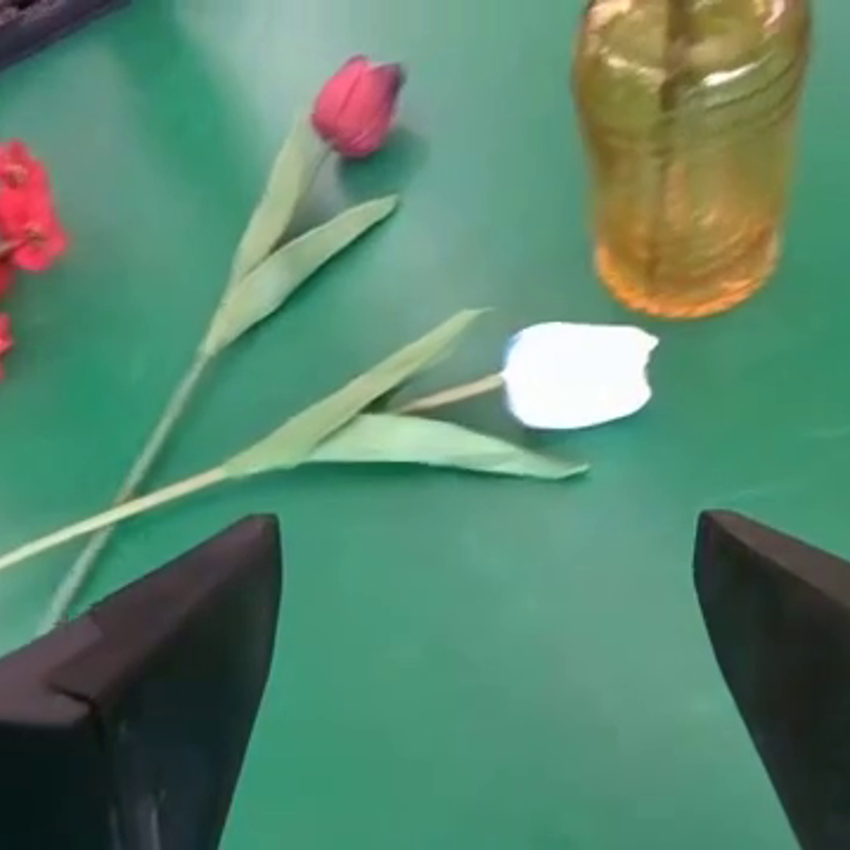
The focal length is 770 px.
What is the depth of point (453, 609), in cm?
24.0
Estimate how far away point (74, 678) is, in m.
0.06
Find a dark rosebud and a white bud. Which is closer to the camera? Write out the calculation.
Dark rosebud: at (358, 105), depth ≈ 33.6 cm
White bud: at (583, 375), depth ≈ 24.5 cm
Comparison: 24.5 < 33.6
Closer: white bud
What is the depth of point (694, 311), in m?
0.26
